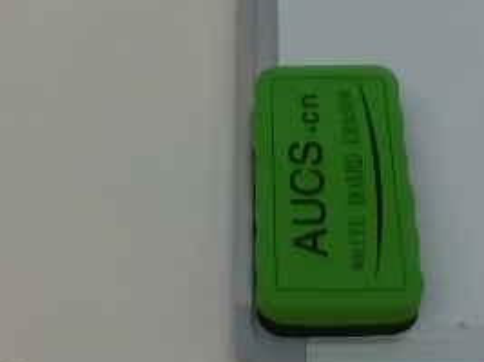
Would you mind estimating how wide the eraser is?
Approximately 0.06m
